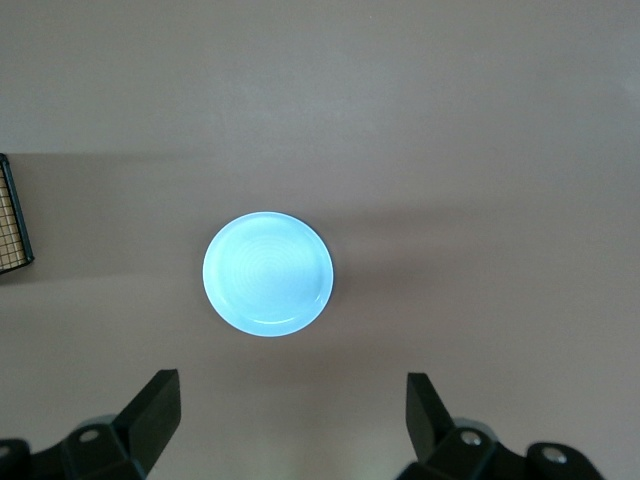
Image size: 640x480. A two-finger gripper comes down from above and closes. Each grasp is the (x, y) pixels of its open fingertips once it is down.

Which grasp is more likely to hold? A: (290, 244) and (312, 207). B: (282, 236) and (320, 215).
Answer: A

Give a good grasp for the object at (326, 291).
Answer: [[203, 243], [230, 255]]

